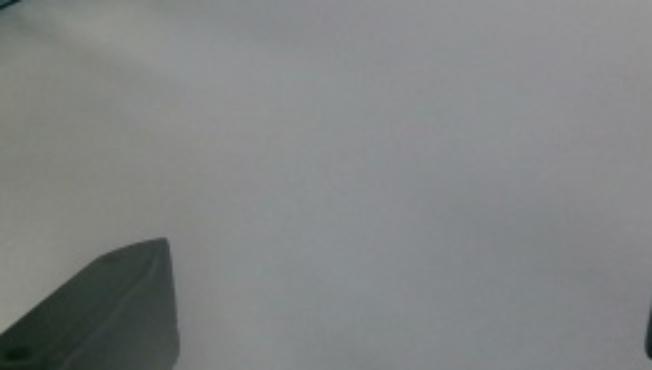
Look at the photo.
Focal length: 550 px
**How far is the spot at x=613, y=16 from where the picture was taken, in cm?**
Maybe 25.9 cm.

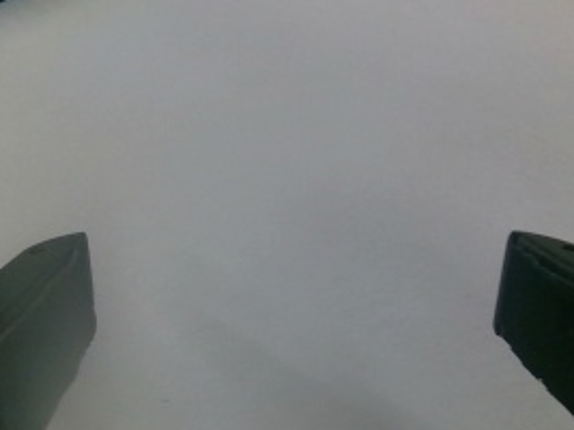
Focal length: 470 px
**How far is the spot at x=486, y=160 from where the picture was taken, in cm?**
Maybe 20.9 cm.

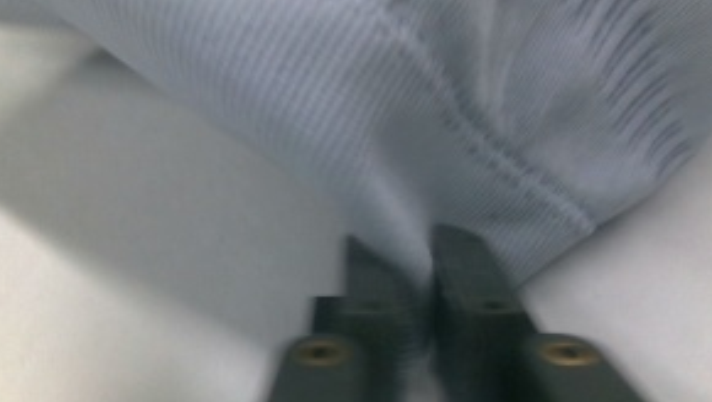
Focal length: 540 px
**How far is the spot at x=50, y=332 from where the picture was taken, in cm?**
Maybe 11.9 cm.

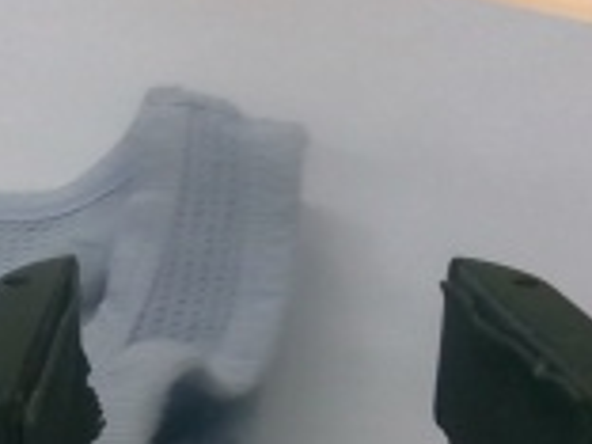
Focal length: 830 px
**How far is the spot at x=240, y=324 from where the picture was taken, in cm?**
Maybe 19.7 cm.

